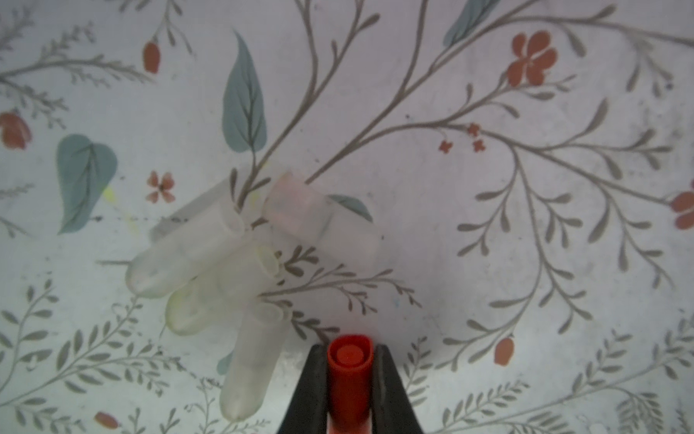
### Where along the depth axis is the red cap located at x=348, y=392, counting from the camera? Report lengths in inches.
Roughly 3 in

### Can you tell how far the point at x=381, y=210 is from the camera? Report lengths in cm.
Roughly 9 cm

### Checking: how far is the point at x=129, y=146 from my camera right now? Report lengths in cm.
Roughly 9 cm

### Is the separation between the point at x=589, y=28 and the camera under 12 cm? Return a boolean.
True

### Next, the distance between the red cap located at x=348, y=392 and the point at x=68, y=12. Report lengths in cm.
Roughly 13 cm

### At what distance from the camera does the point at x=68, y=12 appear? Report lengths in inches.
Roughly 3 in

